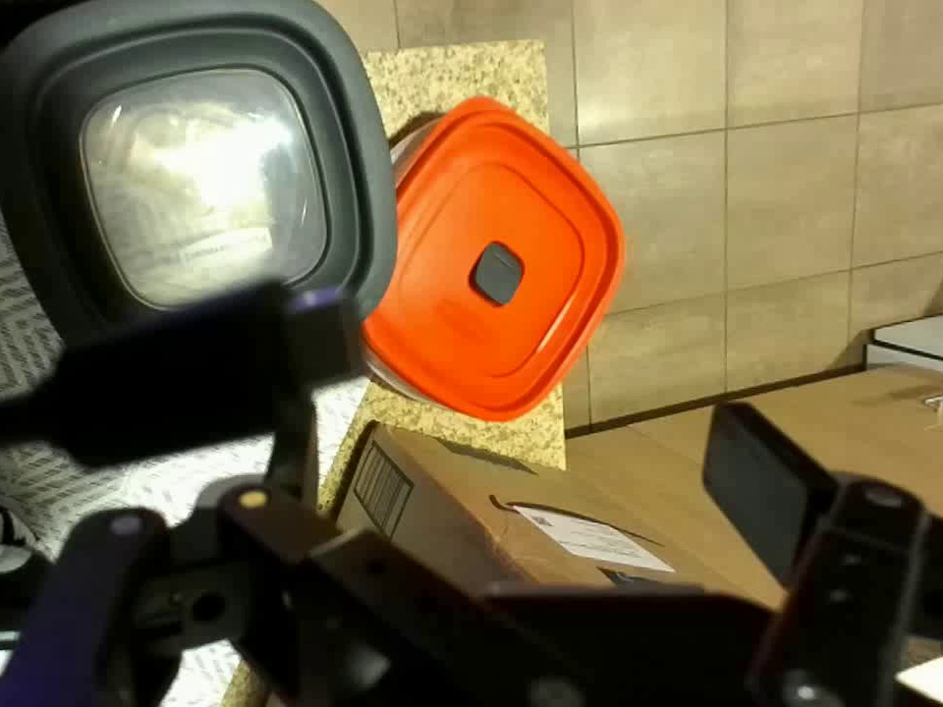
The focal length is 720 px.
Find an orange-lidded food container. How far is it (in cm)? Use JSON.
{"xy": [480, 325], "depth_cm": 43.0}
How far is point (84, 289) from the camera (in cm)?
33.7
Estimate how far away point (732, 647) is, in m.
0.09
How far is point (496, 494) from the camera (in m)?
0.39
